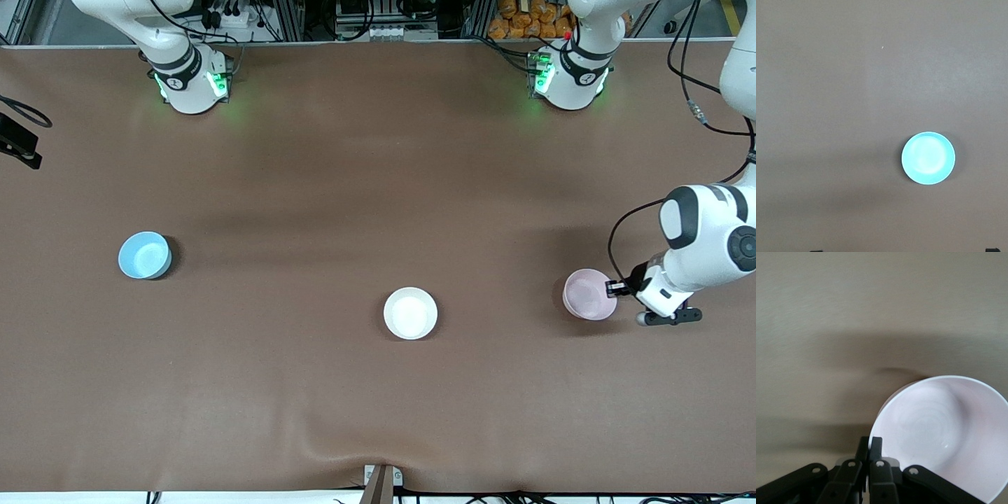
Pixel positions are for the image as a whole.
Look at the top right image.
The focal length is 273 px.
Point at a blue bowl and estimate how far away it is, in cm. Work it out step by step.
Location: (927, 157)
Opposite edges: (901, 158), (955, 158)
Size in pixels = 955 - 901 = 54 px
True size ≈ 12.4 cm
Distance = focal length × true size / size in pixels = 273 × 12.4 / 54 = 62.7 cm
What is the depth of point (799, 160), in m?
0.64
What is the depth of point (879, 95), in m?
0.62
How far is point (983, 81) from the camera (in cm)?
62.8
